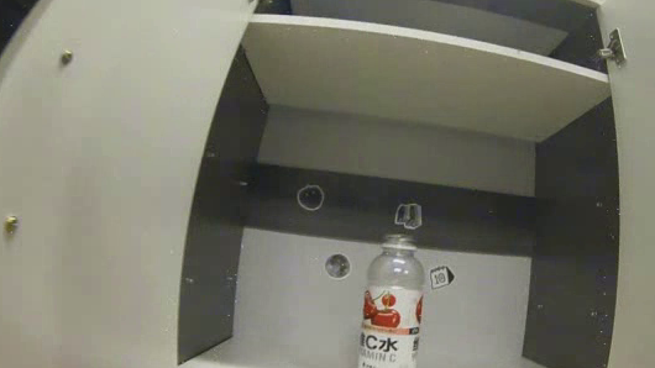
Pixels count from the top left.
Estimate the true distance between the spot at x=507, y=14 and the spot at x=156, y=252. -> Approx. 555 millimeters
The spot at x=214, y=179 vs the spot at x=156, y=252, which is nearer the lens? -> The spot at x=156, y=252
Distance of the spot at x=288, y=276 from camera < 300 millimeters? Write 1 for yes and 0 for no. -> 0
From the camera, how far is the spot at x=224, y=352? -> Approx. 465 millimeters
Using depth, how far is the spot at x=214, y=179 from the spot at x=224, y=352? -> Approx. 248 millimeters
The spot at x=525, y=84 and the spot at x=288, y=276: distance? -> Approx. 443 millimeters
